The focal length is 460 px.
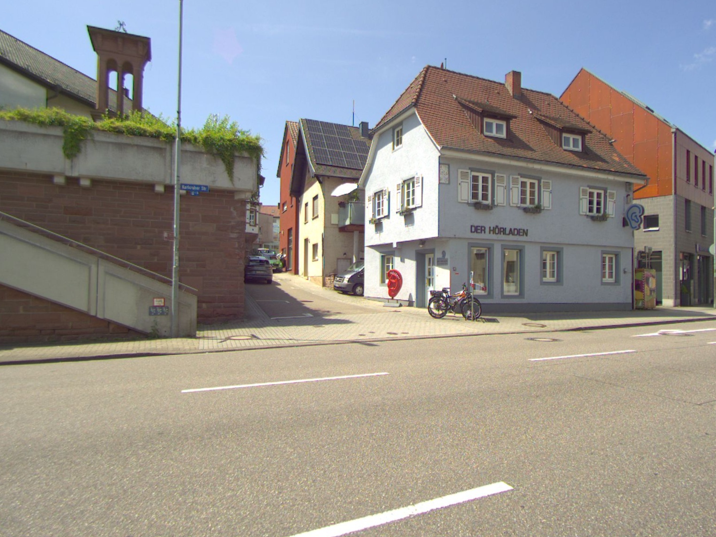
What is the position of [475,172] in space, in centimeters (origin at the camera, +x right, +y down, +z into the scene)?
(445, -350, 1767)

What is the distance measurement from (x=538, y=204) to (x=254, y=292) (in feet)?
43.7

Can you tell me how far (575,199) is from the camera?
19687 millimetres

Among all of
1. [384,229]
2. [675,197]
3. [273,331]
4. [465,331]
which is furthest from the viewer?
[675,197]

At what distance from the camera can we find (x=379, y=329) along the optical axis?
12571mm

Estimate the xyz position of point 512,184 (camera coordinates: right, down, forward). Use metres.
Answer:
(6.05, -3.17, 18.23)

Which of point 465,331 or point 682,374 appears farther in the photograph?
point 465,331

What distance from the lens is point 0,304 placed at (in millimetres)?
9678

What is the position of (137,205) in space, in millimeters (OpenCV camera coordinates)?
(-6421, -1760, 13276)

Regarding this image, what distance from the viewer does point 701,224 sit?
30.4 m

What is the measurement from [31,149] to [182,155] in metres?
3.75

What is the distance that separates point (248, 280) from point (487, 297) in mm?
15619

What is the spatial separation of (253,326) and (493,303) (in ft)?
31.9

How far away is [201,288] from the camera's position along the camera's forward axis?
1405 cm

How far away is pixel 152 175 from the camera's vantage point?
42.9 feet

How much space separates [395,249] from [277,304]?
5.72 meters

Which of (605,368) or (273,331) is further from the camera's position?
(273,331)

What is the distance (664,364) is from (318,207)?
2317cm

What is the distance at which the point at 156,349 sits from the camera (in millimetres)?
9183

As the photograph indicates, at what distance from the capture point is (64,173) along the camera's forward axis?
1223 cm

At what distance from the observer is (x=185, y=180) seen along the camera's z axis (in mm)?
13451

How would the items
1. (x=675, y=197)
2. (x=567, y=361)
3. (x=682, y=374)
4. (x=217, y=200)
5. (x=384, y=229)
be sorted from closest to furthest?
(x=682, y=374)
(x=567, y=361)
(x=217, y=200)
(x=384, y=229)
(x=675, y=197)

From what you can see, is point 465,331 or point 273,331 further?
point 465,331
